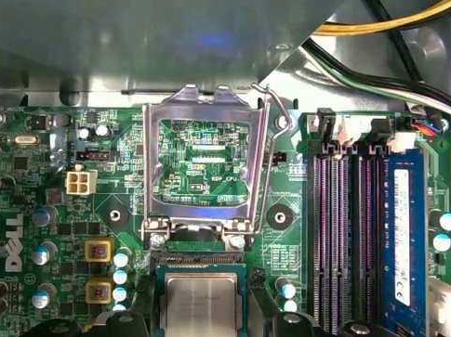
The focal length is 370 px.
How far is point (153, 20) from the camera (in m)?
0.085
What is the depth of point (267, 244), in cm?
16.7
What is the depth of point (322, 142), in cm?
16.0
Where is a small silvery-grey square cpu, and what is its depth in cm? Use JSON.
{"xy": [202, 312], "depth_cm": 14.9}
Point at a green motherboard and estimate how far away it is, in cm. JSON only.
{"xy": [43, 141], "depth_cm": 16.9}
